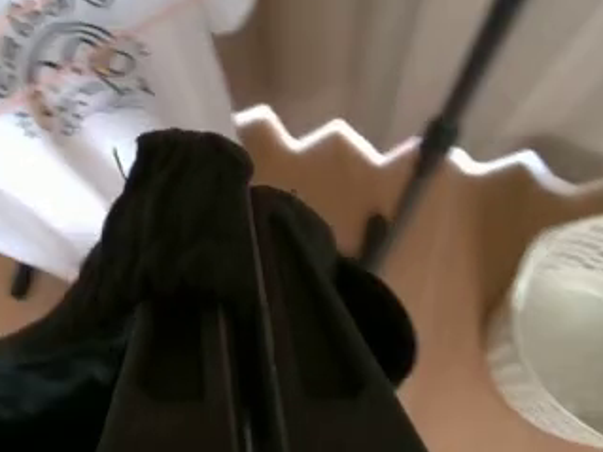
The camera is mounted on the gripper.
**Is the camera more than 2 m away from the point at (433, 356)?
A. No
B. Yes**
A

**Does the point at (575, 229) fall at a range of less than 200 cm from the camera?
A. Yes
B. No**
A

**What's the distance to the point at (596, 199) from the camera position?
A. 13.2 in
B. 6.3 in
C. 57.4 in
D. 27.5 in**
C

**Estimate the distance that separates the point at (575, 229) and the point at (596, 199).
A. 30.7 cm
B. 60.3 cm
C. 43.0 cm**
C

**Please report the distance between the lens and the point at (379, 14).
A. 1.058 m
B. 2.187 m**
A

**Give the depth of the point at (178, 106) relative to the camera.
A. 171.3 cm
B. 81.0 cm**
B

